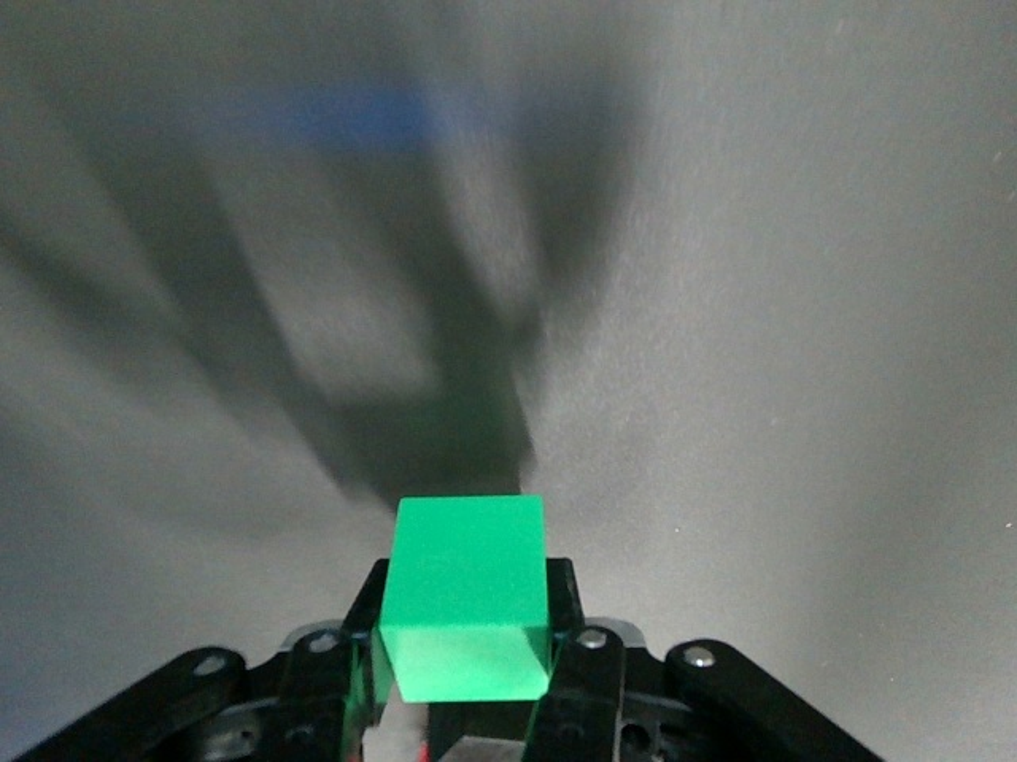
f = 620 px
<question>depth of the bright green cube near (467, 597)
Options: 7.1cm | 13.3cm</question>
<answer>13.3cm</answer>
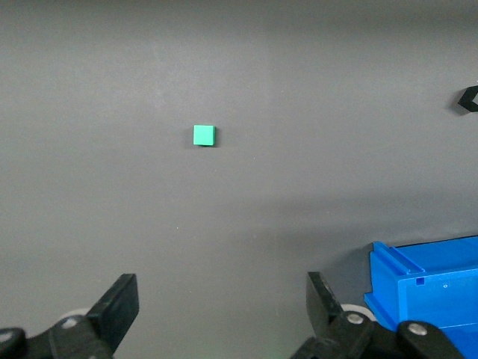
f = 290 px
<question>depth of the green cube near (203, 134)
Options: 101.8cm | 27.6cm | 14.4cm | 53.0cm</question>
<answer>53.0cm</answer>
